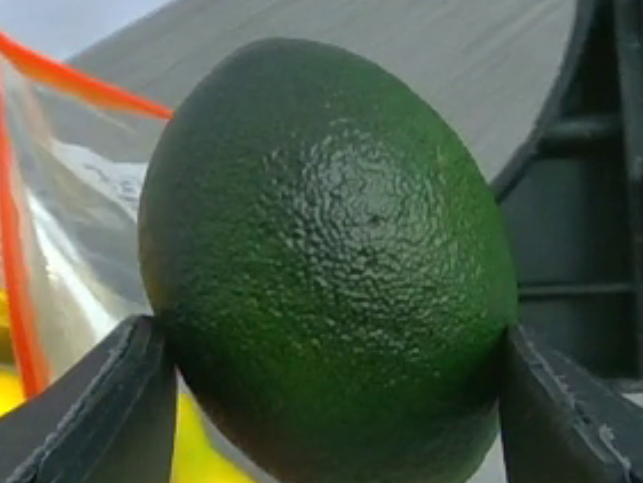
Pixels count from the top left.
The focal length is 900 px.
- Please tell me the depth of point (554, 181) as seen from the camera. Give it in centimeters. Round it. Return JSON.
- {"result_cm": 22}
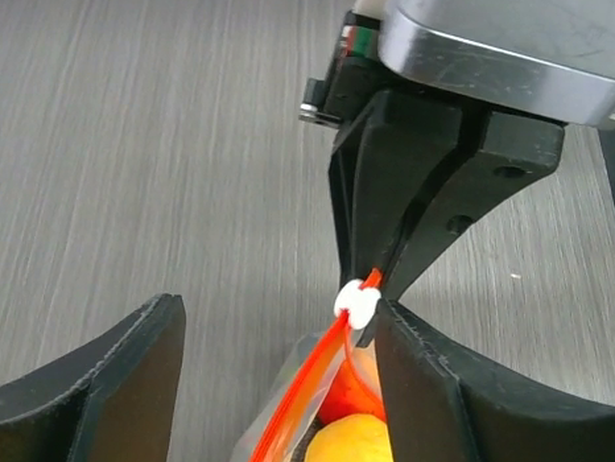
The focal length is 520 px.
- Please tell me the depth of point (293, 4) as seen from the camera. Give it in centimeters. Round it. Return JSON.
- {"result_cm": 60}
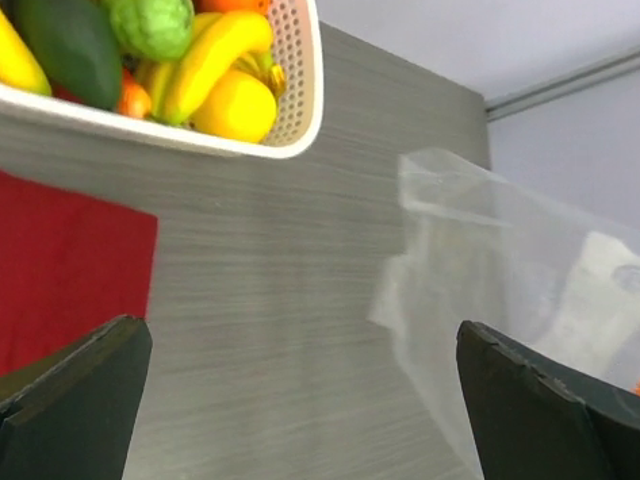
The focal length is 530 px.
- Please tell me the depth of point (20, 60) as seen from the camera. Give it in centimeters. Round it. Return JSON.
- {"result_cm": 36}
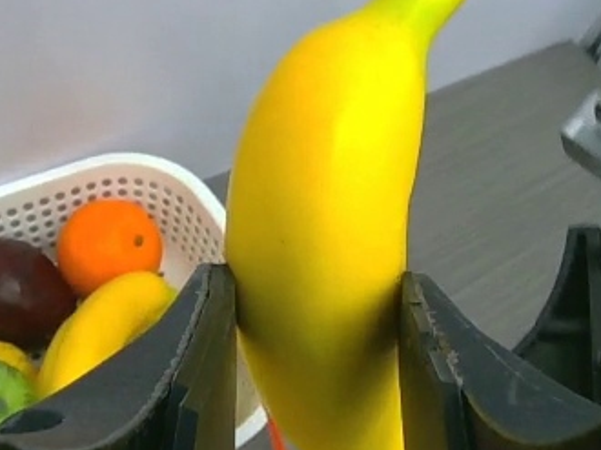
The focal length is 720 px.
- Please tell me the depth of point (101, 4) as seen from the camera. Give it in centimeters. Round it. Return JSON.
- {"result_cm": 43}
